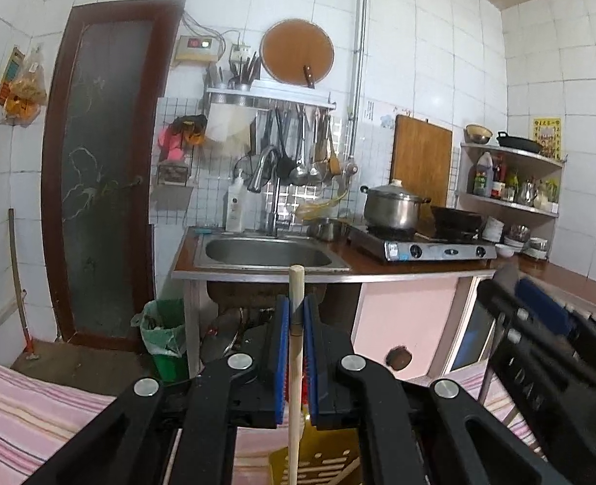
Question: Judging from the image, how far is pixel x=118, y=7 from pixel x=177, y=167?
(1) 4.040 meters
(2) 0.975 meters
(3) 1.985 meters
(4) 8.224 meters
Answer: (2)

Question: Work out which of pixel x=322, y=290 and pixel x=125, y=307 is closer to the camera.
(1) pixel x=322, y=290
(2) pixel x=125, y=307
Answer: (1)

Question: Of pixel x=128, y=60 and pixel x=539, y=116, which one is farther from the camera?
(1) pixel x=128, y=60
(2) pixel x=539, y=116
Answer: (2)

Question: please estimate depth for pixel x=118, y=7
(1) 0.566 meters
(2) 0.336 meters
(3) 1.600 meters
(4) 0.951 meters
Answer: (4)

Question: Along the viewing direction, how far away is pixel x=177, y=167?
(1) 3.059 meters
(2) 1.136 meters
(3) 1.864 meters
(4) 5.019 meters
Answer: (2)

Question: Need depth of pixel x=187, y=362 from the camera.
(1) 1.066 meters
(2) 2.254 meters
Answer: (1)

